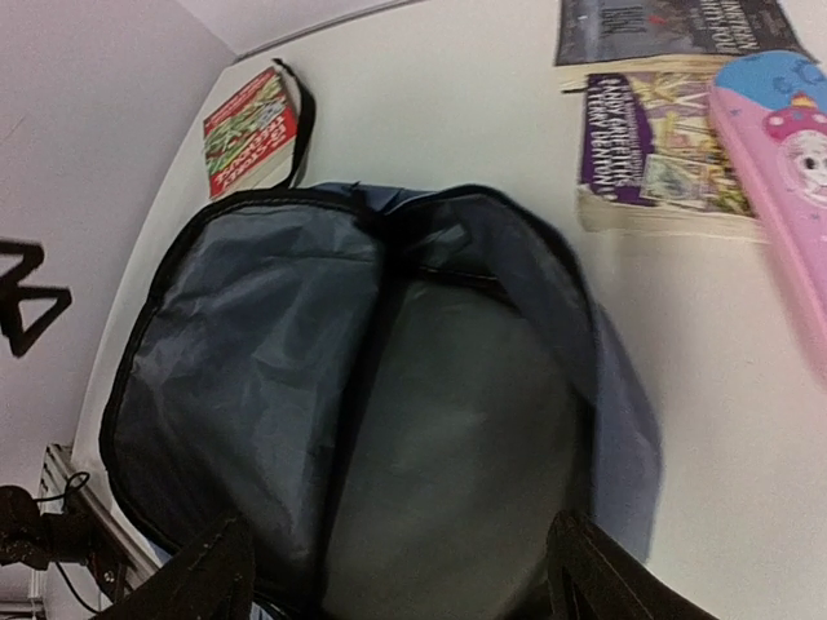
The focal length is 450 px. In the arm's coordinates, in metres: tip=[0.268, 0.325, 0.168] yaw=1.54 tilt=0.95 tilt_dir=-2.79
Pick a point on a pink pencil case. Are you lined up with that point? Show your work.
Pink pencil case: pixel (753, 87)
Spot straight below the gripper: (539, 501)
Gap right in the picture ≈ 0.174 m
Gap up in the picture ≈ 0.197 m
Picture right, in the arm's axes = (cos(yaw), sin(yaw)) = (cos(1.54), sin(1.54)) = (0.031, 1.000)
Picture up, in the arm's axes = (-sin(yaw), cos(yaw)) = (-1.000, 0.031)
Move = gap right × picture right + gap up × picture up = 0.174 × (0.031, 1.000) + 0.197 × (-1.000, 0.031) = (-0.192, 0.180) m
Target = tip + move = (0.268, 0.325) + (-0.192, 0.180) = (0.076, 0.505) m
Distance to move = √((-0.192)² + 0.180²) = 0.263 m
Lined up (within 0.02 m)? 0.263 ≥ 0.02, so no
